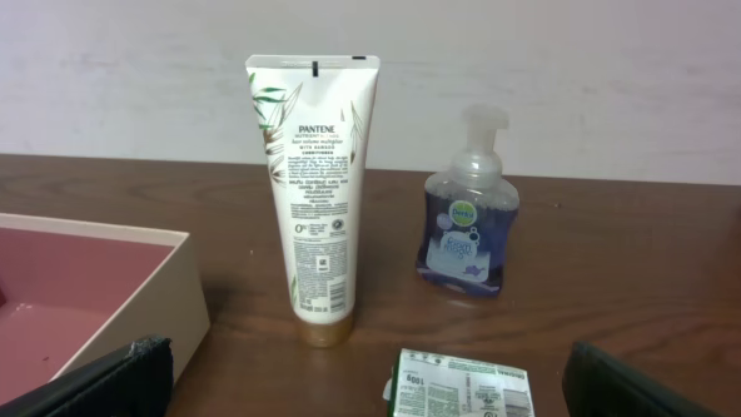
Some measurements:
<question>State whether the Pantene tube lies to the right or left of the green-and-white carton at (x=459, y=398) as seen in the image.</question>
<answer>Left</answer>
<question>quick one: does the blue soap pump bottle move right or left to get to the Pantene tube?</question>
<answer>Left</answer>
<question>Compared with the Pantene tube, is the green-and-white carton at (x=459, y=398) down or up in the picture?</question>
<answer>Down</answer>
